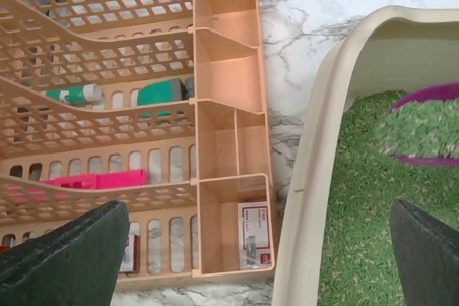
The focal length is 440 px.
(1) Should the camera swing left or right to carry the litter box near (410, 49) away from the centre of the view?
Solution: left
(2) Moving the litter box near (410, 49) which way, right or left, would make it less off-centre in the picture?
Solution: left
